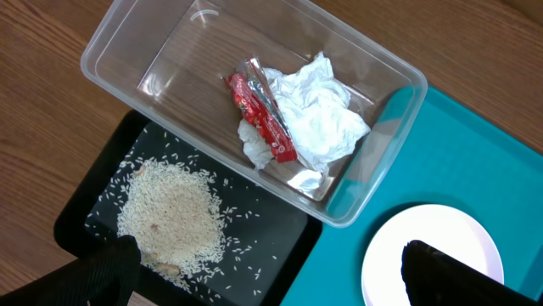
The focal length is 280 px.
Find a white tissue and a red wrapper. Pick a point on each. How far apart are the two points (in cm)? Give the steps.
White tissue: at (327, 127), depth ~ 34.8 cm
Red wrapper: at (246, 82), depth ~ 32.2 cm
Difference in the image plane ~ 11.2 cm
Depth difference = 34.8 - 32.2 = 2.6 cm
Straight-line distance = sqrt(difference in the image plane**2 + depth difference**2) = sqrt(11.2**2 + 2.6**2) = 11.5 cm
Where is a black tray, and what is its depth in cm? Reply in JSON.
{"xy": [285, 230], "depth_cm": 36.2}
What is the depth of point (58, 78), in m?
0.359
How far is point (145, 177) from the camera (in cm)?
35.4
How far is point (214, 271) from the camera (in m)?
0.353
